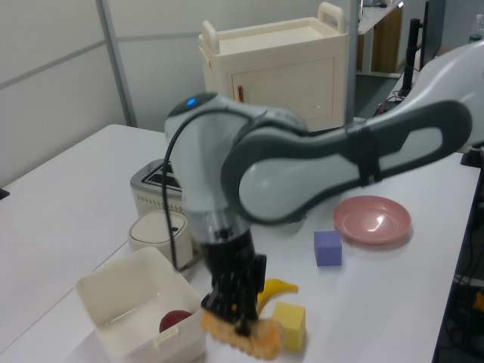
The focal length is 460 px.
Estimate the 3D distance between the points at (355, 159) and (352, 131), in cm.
2.8
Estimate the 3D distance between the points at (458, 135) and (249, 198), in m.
0.221
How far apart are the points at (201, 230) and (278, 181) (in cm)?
17.4
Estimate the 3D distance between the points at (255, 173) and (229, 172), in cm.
3.5
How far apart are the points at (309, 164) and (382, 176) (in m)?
0.079
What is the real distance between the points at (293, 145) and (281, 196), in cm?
5.3
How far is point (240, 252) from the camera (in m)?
0.619
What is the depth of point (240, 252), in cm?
61.8
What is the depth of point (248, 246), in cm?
62.8
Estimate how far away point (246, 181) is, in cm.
46.5
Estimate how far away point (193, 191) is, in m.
0.576
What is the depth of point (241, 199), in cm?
47.6
